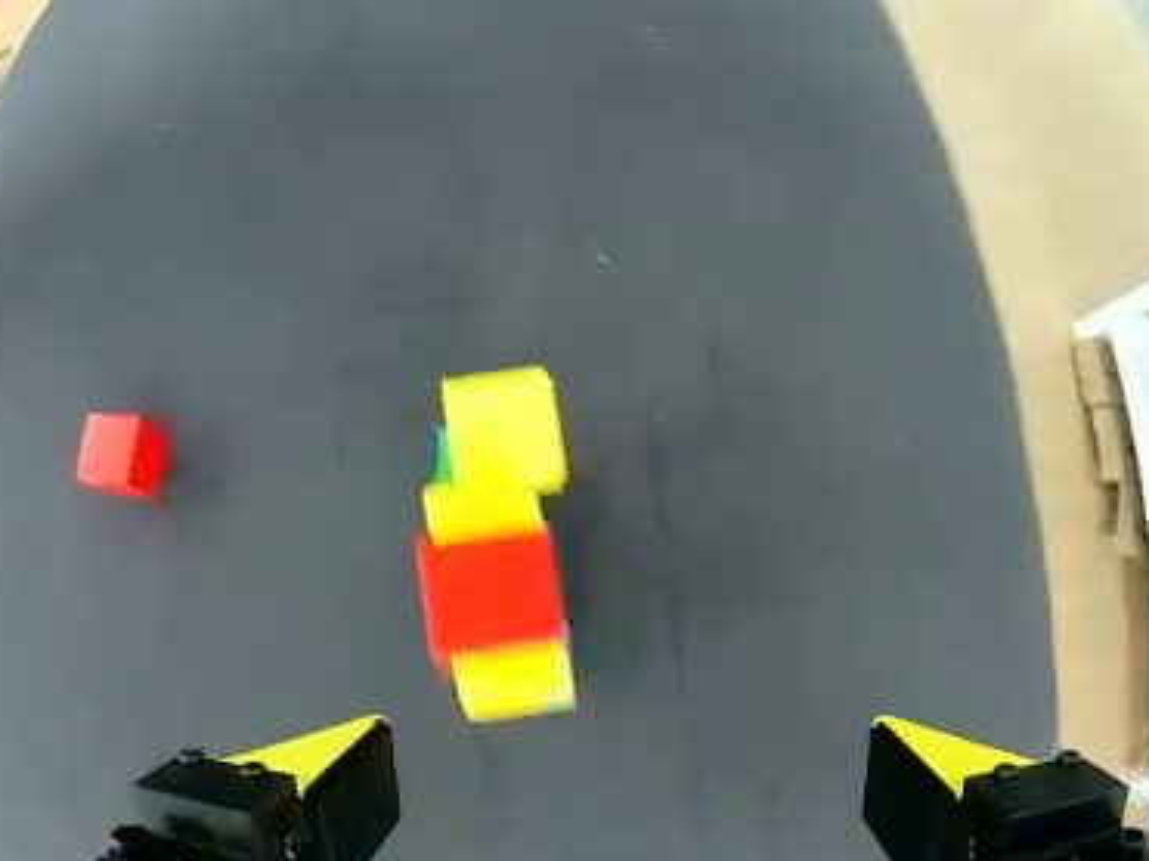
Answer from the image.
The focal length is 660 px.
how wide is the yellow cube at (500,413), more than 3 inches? Nope
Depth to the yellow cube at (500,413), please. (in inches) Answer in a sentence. From the viewpoint of this photo, the yellow cube at (500,413) is 6.9 inches away.
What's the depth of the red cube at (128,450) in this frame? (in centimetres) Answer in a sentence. From the lens, the red cube at (128,450) is about 20.0 centimetres away.
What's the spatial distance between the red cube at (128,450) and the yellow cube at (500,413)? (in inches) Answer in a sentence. The segment joining the red cube at (128,450) and the yellow cube at (500,413) has a length of 6.7 inches.
